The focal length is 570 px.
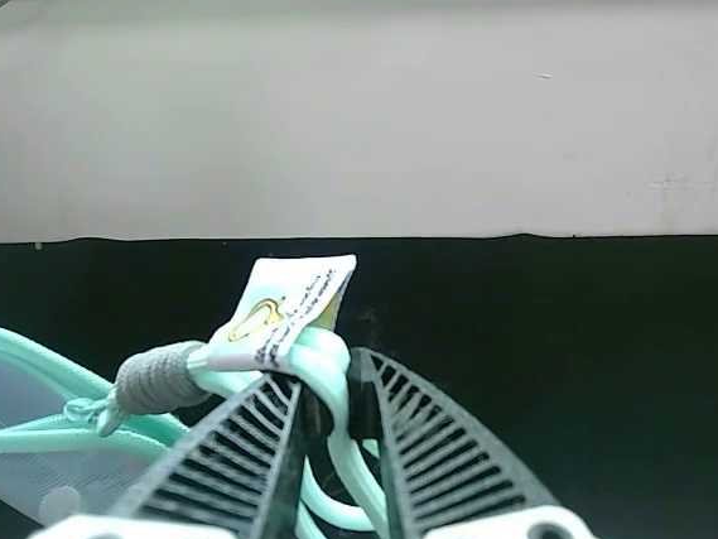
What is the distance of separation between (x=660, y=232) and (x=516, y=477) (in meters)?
0.487

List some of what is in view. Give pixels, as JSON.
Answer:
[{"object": "small white tag", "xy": [290, 303]}]

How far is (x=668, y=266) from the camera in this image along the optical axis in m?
0.479

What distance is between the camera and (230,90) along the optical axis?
44.2 centimetres

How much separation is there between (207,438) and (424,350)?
0.360m

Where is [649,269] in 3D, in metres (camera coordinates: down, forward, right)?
(0.000, 0.479, 0.249)

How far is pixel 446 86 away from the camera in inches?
16.69

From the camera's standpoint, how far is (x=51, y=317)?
517 mm

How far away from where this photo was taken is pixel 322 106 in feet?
1.462

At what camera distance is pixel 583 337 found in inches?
17.43

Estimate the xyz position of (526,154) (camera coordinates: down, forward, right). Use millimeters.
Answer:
(-94, 461, 137)

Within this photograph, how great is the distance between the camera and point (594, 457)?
1.244ft

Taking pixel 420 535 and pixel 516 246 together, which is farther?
pixel 516 246

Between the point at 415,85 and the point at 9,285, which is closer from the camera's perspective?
the point at 415,85

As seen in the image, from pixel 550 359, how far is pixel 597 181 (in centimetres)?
15.8

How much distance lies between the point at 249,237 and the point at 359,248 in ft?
0.360

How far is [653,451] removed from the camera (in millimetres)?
378
